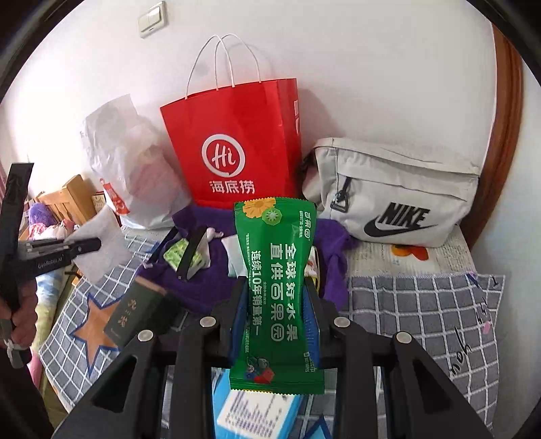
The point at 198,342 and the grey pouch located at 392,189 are 0.33 m apart.
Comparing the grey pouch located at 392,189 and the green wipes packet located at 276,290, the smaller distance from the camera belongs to the green wipes packet.
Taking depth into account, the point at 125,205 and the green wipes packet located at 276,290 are 0.44 m apart.
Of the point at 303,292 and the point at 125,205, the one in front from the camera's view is the point at 303,292.
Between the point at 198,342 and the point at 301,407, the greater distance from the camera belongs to the point at 301,407.
